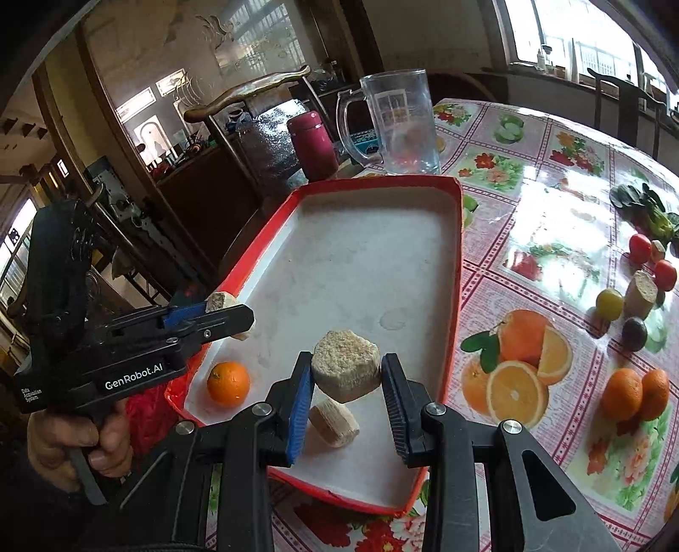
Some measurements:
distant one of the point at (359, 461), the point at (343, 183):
the point at (343, 183)
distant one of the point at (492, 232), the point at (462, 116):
the point at (462, 116)
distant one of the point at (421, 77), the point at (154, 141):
the point at (154, 141)
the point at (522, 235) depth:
21 centimeters
